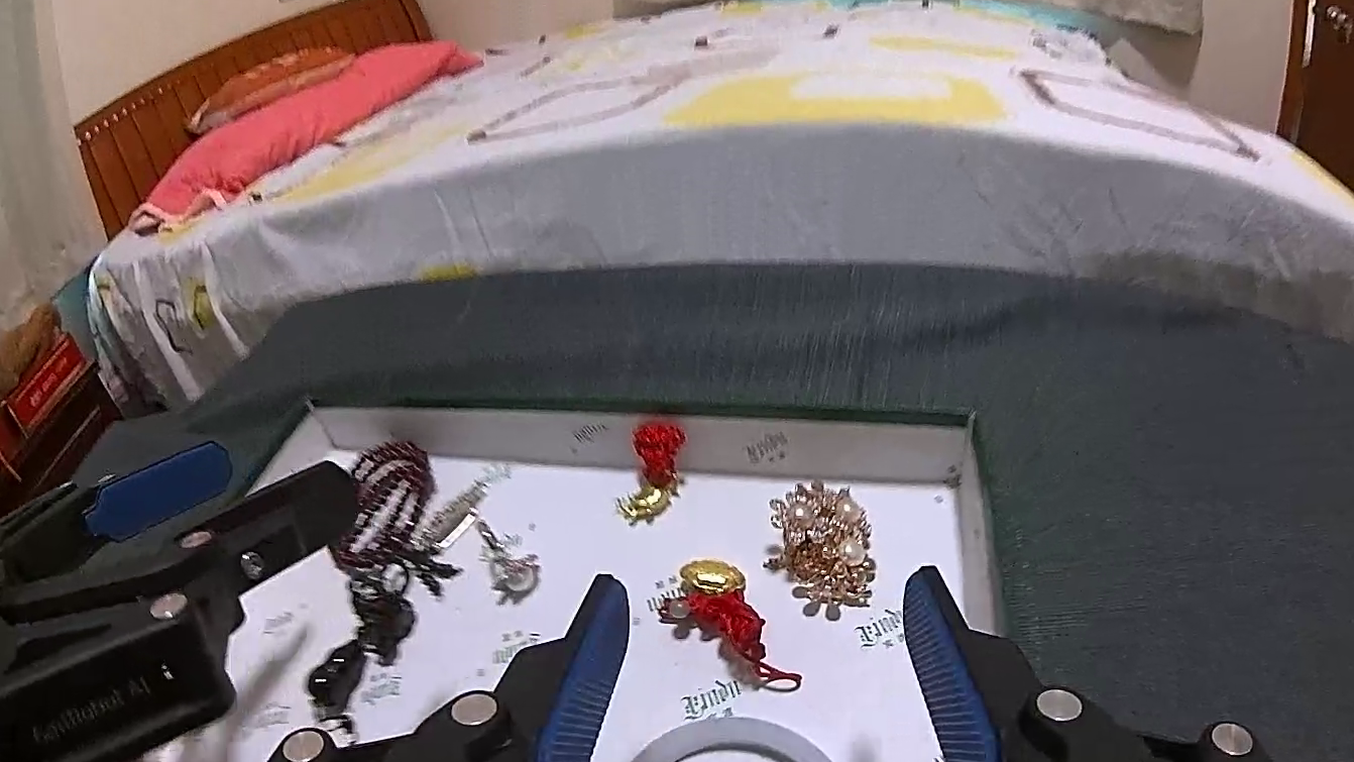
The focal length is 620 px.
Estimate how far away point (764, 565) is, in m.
0.209
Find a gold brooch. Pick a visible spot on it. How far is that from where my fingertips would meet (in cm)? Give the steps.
Where the fingertips would meet: pixel (771, 605), depth ~ 12.9 cm
Gold brooch: pixel (822, 551), depth ~ 19.8 cm
Forward = object depth - fingertip depth = 19.8 - 12.9 = 6.9 cm
Right of the fingertips ~ 1.7 cm
Down from the fingertips ~ 0.1 cm
Distance = sqrt(forward**2 + right**2 + down**2) = sqrt(6.9**2 + 1.7**2 + 0.1**2) = 7.1 cm
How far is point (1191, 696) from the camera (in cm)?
15.5
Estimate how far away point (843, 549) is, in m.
0.197
